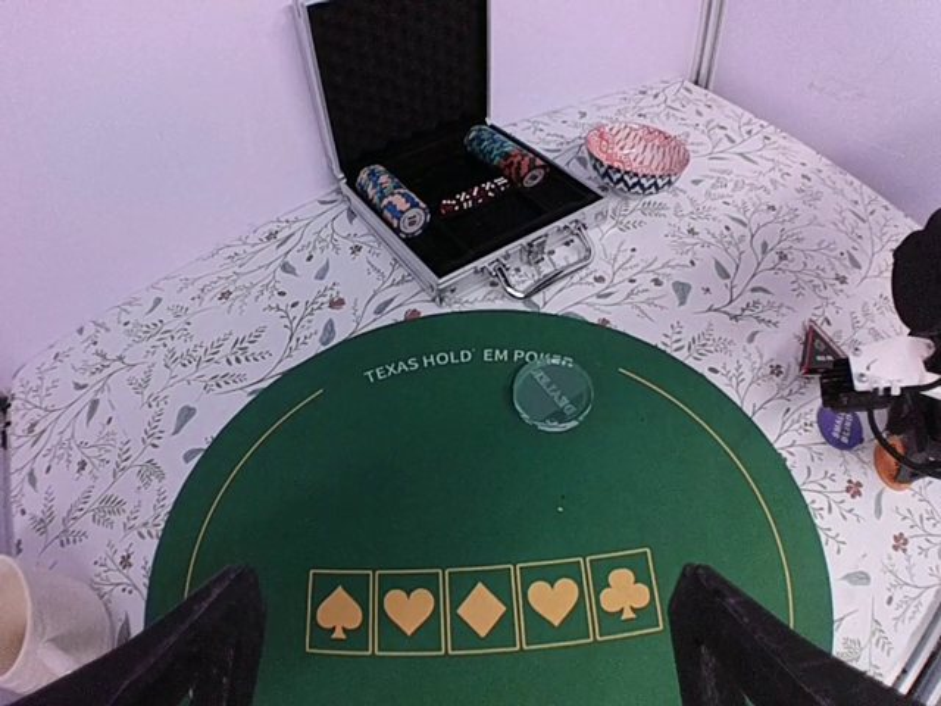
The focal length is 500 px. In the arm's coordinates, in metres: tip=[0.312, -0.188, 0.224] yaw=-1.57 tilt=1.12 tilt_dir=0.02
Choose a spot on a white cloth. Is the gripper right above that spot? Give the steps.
White cloth: pixel (221, 339)
Spot straight below the gripper: (483, 655)
Offset right in the picture ≈ -0.239 m
Offset up in the picture ≈ 0.255 m
Picture right, in the arm's axes = (cos(yaw), sin(yaw)) = (cos(-1.57), sin(-1.57)) = (0.001, -1.000)
Picture up, in the arm's axes = (-sin(yaw), cos(yaw)) = (1.000, 0.001)
Move = offset right * picture right + offset up * picture up = -0.239 * (0.001, -1.000) + 0.255 * (1.000, 0.001) = (0.255, 0.239) m
Target = tip + move = (0.312, -0.188) + (0.255, 0.239) = (0.567, 0.051) m
Length of the move = sqrt(0.255^2 + 0.239^2) = 0.349 m
Lined up (within 0.02 m)? 0.349 >= 0.02, so no
